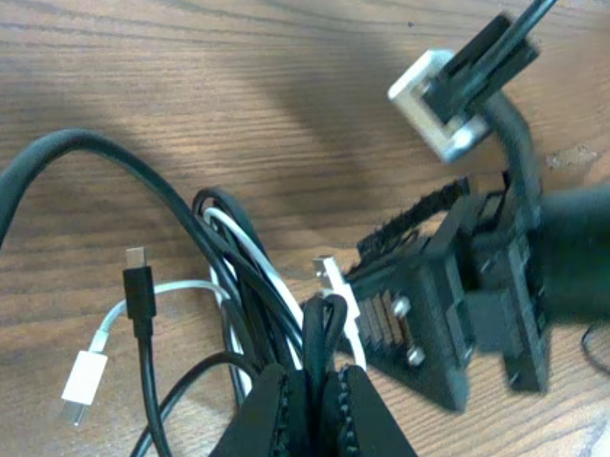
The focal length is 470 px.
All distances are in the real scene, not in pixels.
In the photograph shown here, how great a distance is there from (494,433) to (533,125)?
0.304 metres

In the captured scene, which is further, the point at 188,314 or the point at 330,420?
the point at 188,314

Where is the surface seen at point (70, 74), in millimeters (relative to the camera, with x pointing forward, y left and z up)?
(309, 153, 101)

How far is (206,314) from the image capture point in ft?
0.959

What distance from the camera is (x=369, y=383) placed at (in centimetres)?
8.4

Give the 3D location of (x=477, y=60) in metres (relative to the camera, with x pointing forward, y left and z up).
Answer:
(0.173, -0.064, 0.063)

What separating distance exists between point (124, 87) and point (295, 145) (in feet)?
0.411

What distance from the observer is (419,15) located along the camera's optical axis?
464 millimetres

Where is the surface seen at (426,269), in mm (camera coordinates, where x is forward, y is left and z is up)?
(164, -42, -14)

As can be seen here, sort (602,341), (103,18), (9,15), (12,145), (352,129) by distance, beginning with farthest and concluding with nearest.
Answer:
(602,341) > (352,129) > (103,18) > (9,15) > (12,145)

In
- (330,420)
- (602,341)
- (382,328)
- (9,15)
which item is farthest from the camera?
(602,341)

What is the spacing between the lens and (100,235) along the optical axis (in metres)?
0.283

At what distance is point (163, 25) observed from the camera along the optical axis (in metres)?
0.348

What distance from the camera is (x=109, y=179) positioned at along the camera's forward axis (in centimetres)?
29.7

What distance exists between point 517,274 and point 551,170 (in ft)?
1.167

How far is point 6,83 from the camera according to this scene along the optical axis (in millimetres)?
292

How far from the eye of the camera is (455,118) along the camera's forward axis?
17.9 cm

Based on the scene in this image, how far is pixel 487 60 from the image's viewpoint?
17.0 cm

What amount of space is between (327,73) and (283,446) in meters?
0.362

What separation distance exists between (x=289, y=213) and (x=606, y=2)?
59.6 centimetres

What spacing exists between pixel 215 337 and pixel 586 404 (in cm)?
31.2

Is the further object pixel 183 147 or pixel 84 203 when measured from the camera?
pixel 183 147

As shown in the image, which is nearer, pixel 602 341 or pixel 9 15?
pixel 9 15
